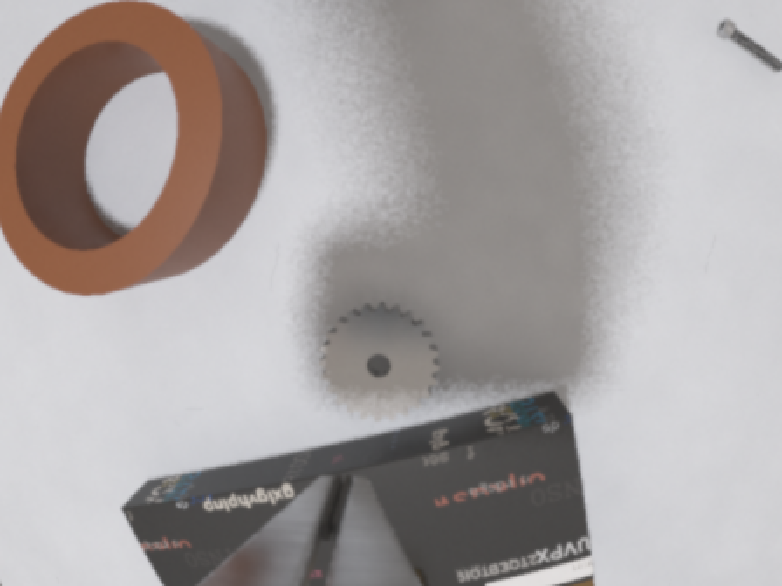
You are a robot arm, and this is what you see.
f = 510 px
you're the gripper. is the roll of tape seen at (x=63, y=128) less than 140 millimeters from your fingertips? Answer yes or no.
no

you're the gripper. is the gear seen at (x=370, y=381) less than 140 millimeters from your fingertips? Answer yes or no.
yes

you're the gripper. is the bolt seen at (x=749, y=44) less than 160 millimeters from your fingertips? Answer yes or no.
no

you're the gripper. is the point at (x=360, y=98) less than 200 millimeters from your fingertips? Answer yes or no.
yes

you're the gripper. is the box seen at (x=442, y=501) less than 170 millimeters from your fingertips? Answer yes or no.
yes

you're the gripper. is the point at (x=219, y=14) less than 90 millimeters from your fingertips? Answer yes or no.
no

